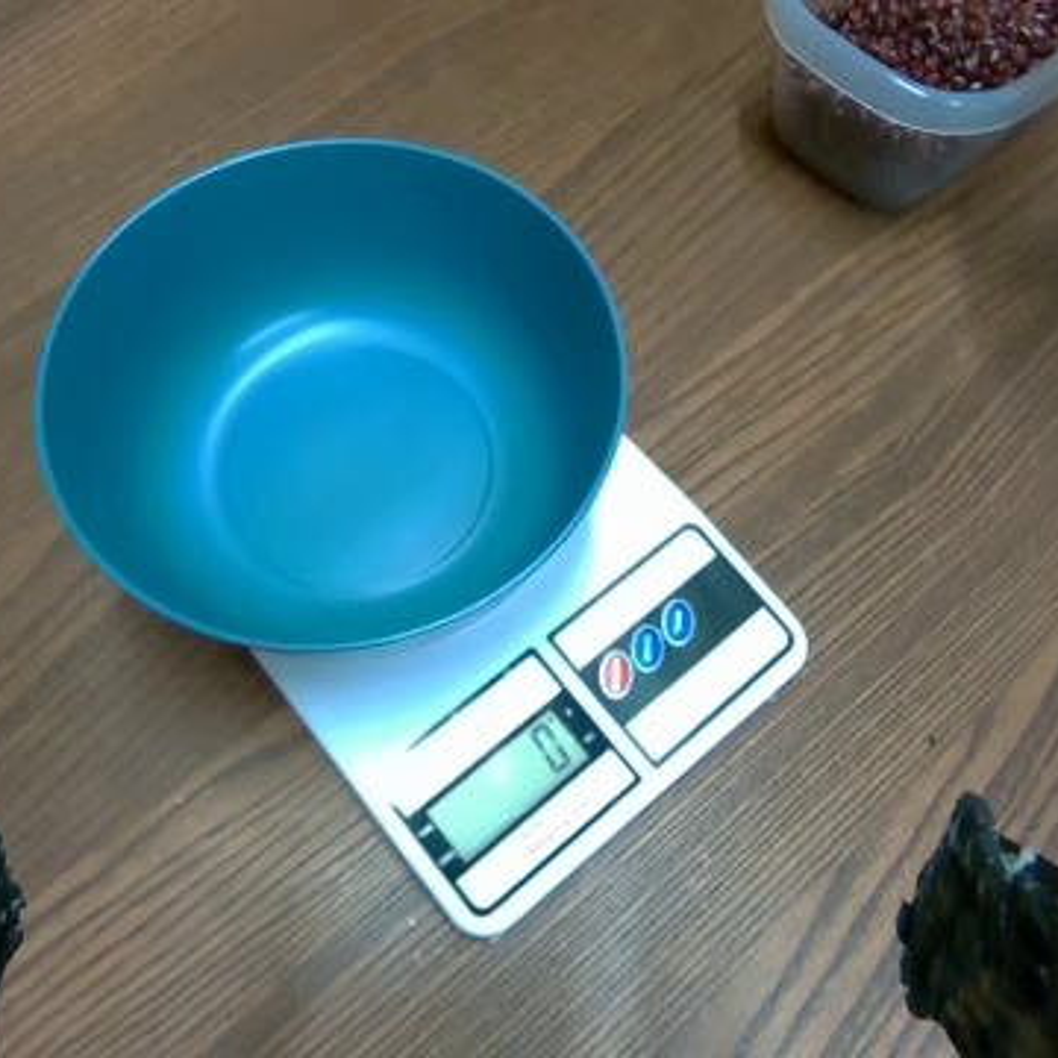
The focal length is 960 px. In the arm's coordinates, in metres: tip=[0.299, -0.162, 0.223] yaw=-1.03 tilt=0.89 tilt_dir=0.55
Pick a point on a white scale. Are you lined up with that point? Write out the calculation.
White scale: at (512, 730)
Spot straight below the gripper: (480, 939)
Gap right in the picture ≈ 0.010 m
Gap up in the picture ≈ 0.063 m
Picture right, in the arm's axes = (cos(yaw), sin(yaw)) = (cos(-1.03), sin(-1.03)) = (0.515, -0.857)
Picture up, in the arm's axes = (-sin(yaw), cos(yaw)) = (0.857, 0.515)
Move = gap right · picture right + gap up · picture up = 0.010 · (0.515, -0.857) + 0.063 · (0.857, 0.515) = (0.059, 0.024) m
New position = tip + move = (0.299, -0.162) + (0.059, 0.024) = (0.358, -0.138) m
Distance to move = √(0.059² + 0.024²) = 0.064 m
Lined up (within 0.02 m)? 0.064 ≥ 0.02, so no
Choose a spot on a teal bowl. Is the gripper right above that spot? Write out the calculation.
Teal bowl: at (336, 377)
Spot straight below the gripper: (480, 939)
Gap right in the picture ≈ -0.053 m
Gap up in the picture ≈ 0.184 m
Picture right, in the arm's axes = (cos(yaw), sin(yaw)) = (cos(-1.03), sin(-1.03)) = (0.515, -0.857)
Picture up, in the arm's axes = (-sin(yaw), cos(yaw)) = (0.857, 0.515)
Move = gap right · picture right + gap up · picture up = -0.053 · (0.515, -0.857) + 0.184 · (0.857, 0.515) = (0.130, 0.140) m
New position = tip + move = (0.299, -0.162) + (0.130, 0.140) = (0.429, -0.022) m
Distance to move = √(0.130² + 0.140²) = 0.191 m
Lined up (within 0.02 m)? 0.191 ≥ 0.02, so no
